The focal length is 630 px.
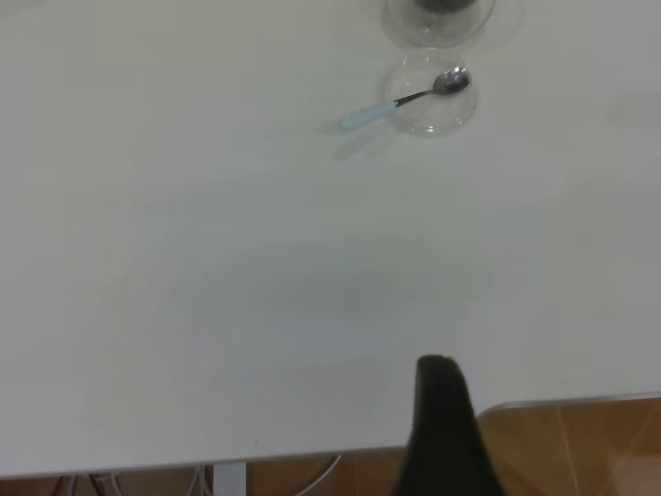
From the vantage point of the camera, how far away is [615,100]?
0.576 meters

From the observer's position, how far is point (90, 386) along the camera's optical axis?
471 millimetres

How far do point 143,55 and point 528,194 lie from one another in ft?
1.244

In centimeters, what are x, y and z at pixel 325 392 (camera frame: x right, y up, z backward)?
(-0.9, -10.1, -46.7)

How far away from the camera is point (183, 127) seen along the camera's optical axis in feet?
1.871

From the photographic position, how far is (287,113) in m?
0.576

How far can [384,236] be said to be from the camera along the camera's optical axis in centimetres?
52.1

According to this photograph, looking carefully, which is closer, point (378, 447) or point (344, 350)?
point (378, 447)

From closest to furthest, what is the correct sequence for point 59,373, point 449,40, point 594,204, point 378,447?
1. point 378,447
2. point 59,373
3. point 594,204
4. point 449,40

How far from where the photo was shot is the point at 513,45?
606 millimetres

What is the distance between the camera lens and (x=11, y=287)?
50.6cm

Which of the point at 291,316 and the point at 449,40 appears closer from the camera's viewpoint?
the point at 291,316

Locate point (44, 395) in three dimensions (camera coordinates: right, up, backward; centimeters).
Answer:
(-21.5, -10.3, -46.9)

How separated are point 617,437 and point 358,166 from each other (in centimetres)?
92.9

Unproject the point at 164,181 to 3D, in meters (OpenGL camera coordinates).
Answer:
(-0.149, 0.064, -0.546)

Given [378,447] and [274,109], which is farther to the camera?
[274,109]

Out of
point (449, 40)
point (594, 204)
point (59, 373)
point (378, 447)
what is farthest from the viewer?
point (449, 40)

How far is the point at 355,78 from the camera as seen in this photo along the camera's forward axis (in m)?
0.592

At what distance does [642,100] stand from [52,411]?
1.823 ft

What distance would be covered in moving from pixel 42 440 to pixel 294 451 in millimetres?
180

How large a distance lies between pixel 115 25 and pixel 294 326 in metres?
0.360

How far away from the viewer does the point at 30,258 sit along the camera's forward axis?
1.694ft

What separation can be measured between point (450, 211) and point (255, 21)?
0.276 meters
